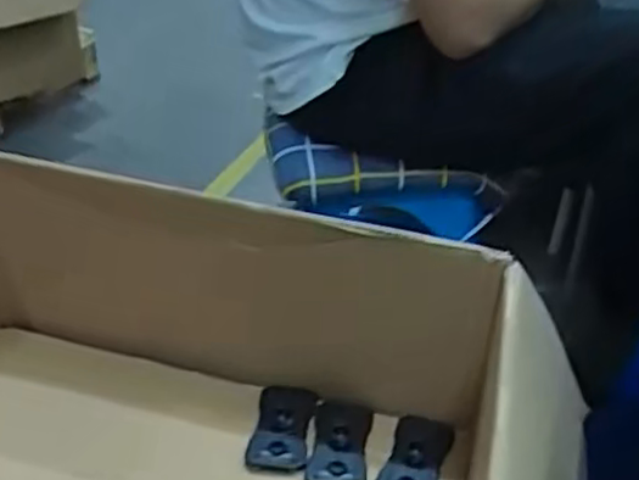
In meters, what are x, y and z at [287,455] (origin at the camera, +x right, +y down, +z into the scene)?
(-0.032, 0.216, 0.784)

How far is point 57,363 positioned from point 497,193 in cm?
62.1

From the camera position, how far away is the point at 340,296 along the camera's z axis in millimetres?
789

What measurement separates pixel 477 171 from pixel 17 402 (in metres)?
0.634

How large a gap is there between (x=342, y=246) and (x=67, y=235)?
294 millimetres

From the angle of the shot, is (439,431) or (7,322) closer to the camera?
(439,431)

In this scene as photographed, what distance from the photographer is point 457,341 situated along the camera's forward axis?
78.4 cm

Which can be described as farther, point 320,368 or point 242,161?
point 242,161

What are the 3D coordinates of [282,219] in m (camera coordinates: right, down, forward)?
(-0.034, -0.019, 0.740)

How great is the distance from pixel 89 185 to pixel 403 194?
17.80 inches

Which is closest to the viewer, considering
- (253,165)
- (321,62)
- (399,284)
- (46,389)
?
(399,284)

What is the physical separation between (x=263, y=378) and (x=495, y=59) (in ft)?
1.453

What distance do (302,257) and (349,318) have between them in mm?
87

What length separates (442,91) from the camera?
86.6 cm

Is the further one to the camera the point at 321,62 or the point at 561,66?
the point at 321,62

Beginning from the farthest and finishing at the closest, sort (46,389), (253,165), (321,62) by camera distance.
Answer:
(253,165) → (321,62) → (46,389)

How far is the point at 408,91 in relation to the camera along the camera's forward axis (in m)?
0.883

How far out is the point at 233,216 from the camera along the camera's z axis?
0.746 m

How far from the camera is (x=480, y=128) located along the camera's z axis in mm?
952

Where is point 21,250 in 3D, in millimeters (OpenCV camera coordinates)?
(-317, 11, 854)

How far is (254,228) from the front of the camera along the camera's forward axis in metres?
0.756

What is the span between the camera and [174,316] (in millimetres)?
868

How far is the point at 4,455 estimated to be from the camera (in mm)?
778
